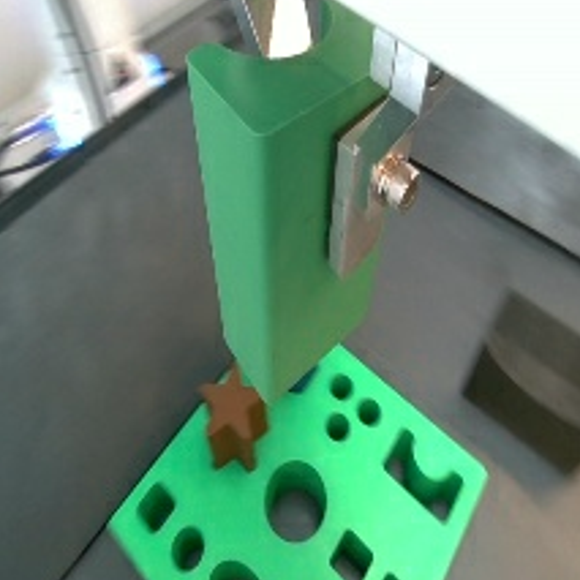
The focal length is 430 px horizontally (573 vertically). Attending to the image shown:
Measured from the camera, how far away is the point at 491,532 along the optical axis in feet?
1.256

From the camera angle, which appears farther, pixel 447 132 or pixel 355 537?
pixel 447 132

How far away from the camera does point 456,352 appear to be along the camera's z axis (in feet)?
1.571

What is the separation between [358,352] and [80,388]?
0.284 metres

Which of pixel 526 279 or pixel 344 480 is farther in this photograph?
pixel 526 279

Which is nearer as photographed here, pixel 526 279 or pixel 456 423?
pixel 456 423

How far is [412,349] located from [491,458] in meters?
0.117

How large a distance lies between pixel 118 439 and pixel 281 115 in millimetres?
356

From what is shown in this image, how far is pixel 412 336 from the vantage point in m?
0.492

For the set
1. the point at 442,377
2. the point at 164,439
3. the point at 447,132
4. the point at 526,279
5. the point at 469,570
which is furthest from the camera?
the point at 447,132

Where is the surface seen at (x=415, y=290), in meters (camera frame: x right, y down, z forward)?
(0.155, 0.000, 0.525)

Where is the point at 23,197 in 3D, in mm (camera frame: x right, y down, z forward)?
(-226, -59, 363)

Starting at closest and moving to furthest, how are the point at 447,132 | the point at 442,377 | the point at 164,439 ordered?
the point at 164,439 < the point at 442,377 < the point at 447,132

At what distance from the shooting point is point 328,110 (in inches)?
4.80

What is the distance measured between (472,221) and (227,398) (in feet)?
1.330

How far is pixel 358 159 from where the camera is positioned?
12.9 cm

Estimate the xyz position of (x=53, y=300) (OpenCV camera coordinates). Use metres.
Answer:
(-0.206, 0.007, 0.370)

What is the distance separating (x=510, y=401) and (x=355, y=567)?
0.193 m

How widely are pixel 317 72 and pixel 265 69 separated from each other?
15mm

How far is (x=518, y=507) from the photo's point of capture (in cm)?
39.3

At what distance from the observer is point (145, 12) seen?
96.1cm

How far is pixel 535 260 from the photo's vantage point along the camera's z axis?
1.787ft

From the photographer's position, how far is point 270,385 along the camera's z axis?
18.0 cm
